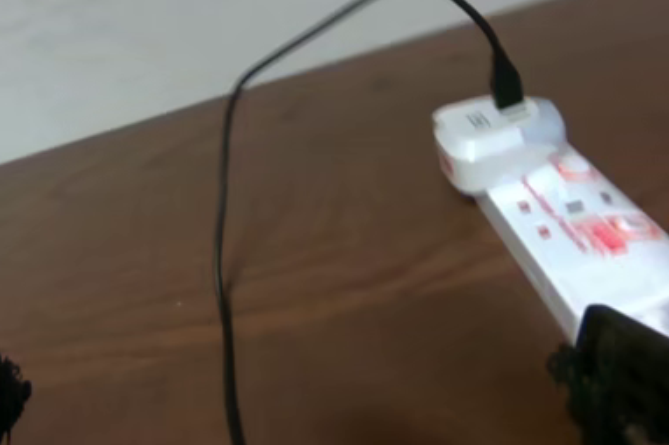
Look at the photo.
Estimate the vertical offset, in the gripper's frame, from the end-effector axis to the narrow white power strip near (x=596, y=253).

Down by 8.2 centimetres.

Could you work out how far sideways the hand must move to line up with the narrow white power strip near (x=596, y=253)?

Right by 15.4 centimetres.

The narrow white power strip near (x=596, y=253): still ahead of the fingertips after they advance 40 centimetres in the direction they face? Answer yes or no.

No.

